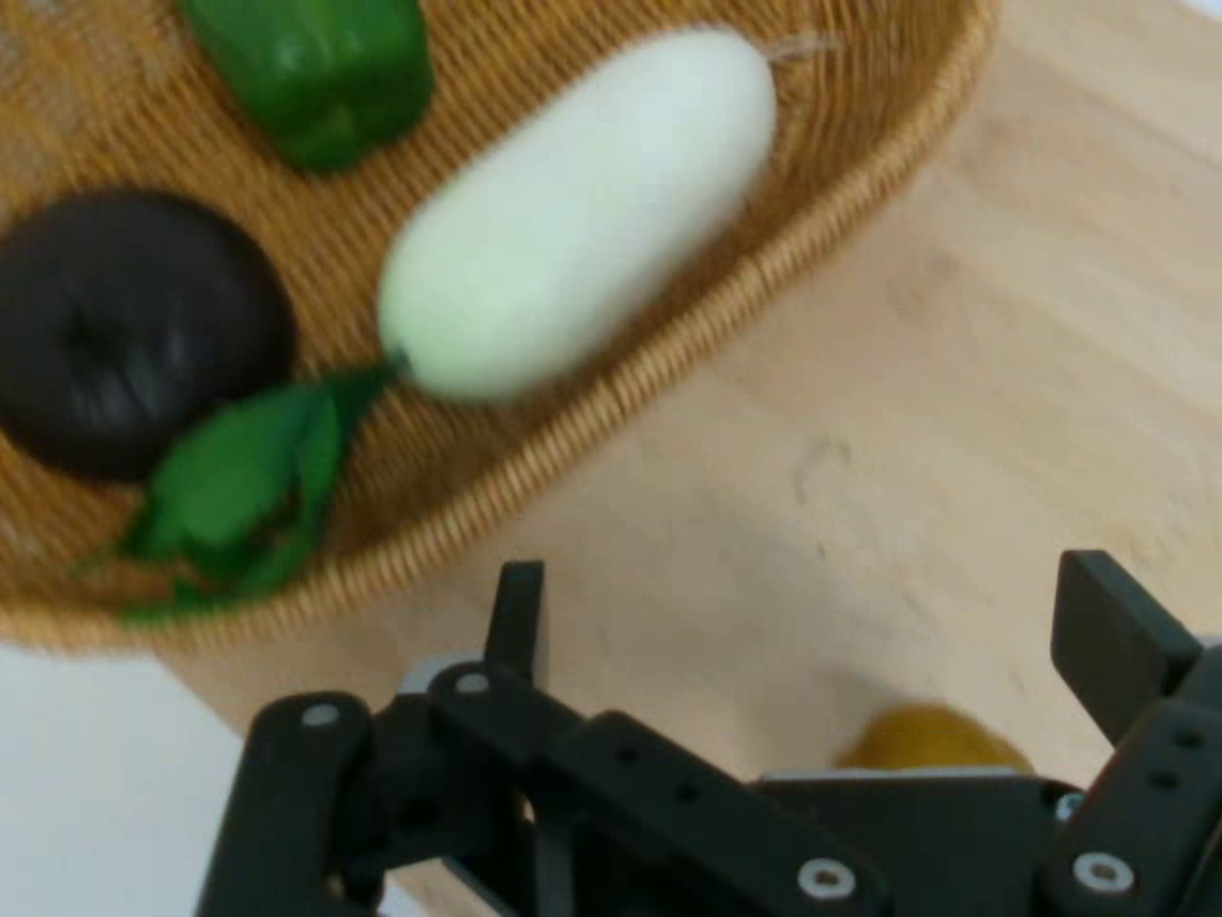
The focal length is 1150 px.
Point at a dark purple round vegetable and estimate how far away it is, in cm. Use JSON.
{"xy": [146, 314], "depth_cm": 28.5}
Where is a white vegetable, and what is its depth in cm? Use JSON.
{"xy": [566, 228], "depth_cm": 29.0}
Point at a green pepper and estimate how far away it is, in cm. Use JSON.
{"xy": [333, 75], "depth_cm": 31.5}
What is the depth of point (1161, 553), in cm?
30.0
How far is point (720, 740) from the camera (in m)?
0.287
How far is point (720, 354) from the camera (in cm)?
32.9
